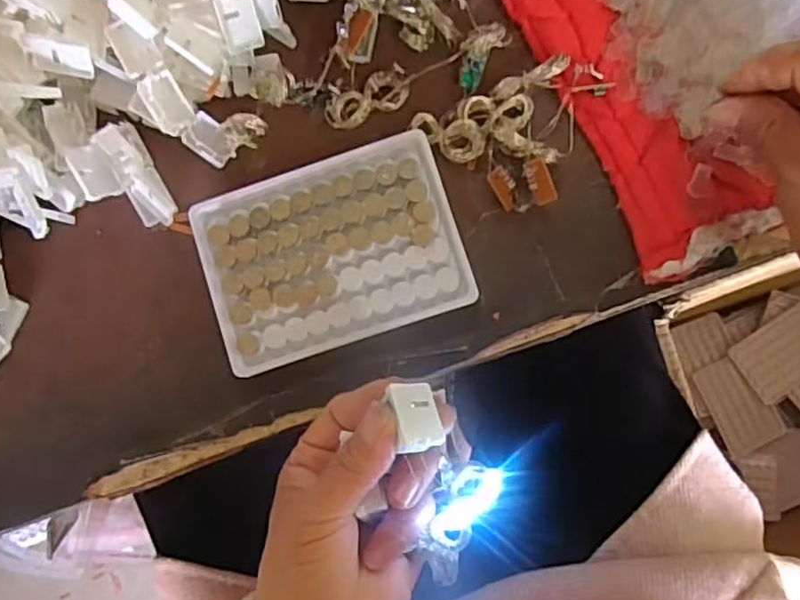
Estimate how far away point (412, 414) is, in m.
0.265
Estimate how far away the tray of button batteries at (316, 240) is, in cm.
34.4
